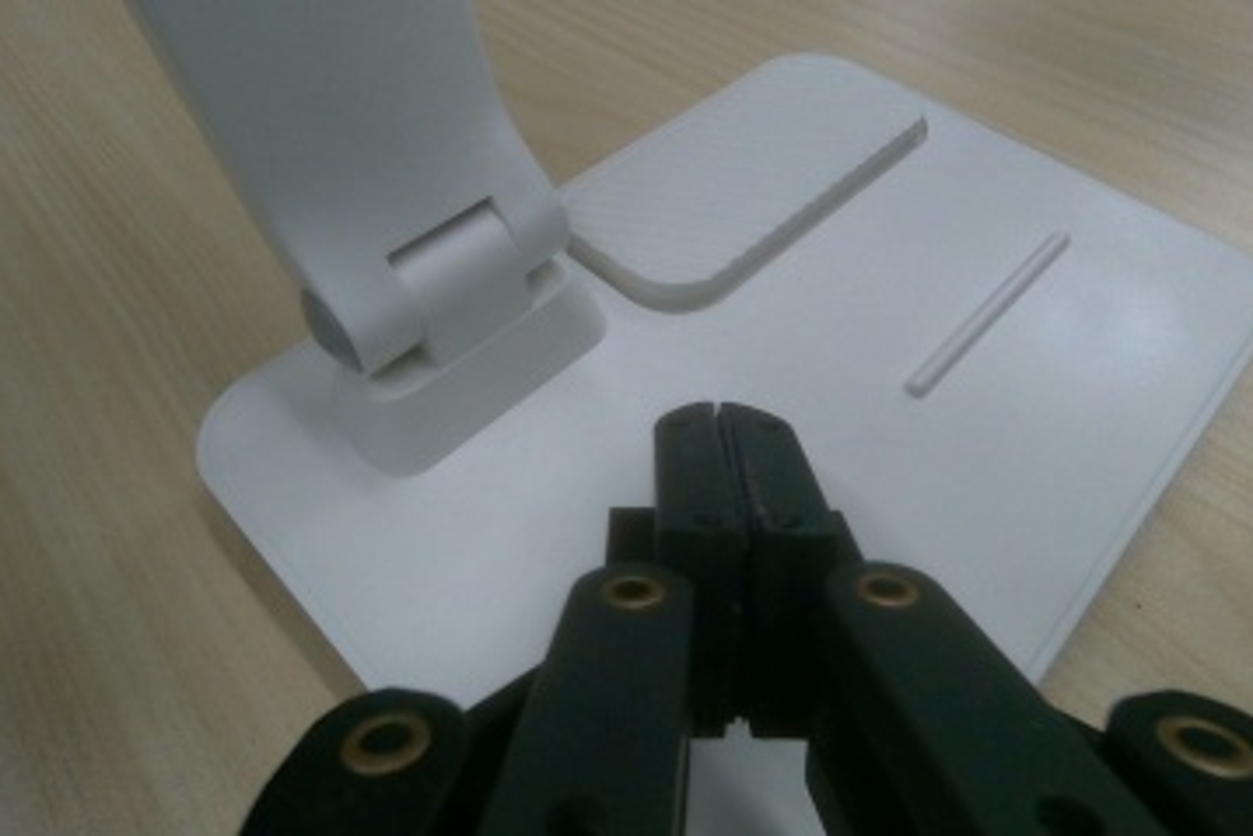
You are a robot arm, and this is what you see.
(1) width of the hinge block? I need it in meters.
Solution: 0.016 m
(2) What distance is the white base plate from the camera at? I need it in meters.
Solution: 0.127 m
